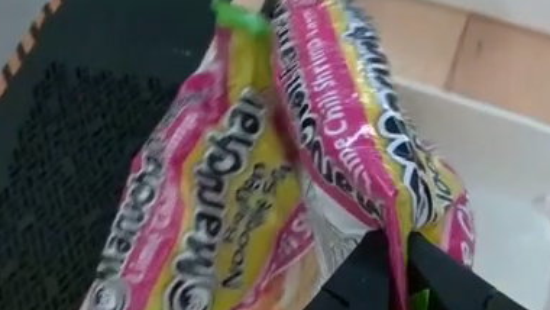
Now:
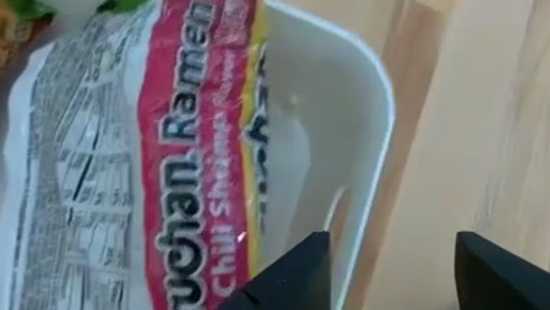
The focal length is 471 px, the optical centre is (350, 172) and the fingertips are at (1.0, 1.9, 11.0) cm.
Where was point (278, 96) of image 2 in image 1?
[529, 195]
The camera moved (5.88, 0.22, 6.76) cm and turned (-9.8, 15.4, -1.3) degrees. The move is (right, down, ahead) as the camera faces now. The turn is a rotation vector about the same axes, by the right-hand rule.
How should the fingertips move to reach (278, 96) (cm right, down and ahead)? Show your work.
In image 1: (529, 195)
Lens distortion: small
Corrected for the turn = (529, 195) rotated by (9.8, -15.4, 1.3) degrees = (395, 117)
Shift in x = 395 − 278 = 117 px
Pixels from centre = 395 − 350 = 45 px
Depth = (focal length × move right − pixels from centre × move ahead) / shift = (471 × 5.88 − 45 × 6.76) / 117 = (2769.48 − 304.2) / 117 = 2465.28 / 117 = 21.1 cm
Right of the camera = (x − centre x) × depth / focal length = (278 − 350) × 21.1 / 471 = -3.2 cm
Down from the camera = (y − centre y) × depth / focal length = (96 − 172) × 21.1 / 471 = -3.4 cm
Offset = (right, down, depth) − fingertips = (-3.2, -3.4, 21.1) − (1.0, 1.9, 11.0) = (-4.2, -5.3, 10.1) cm
Would the fingertips close on that exact spot? no
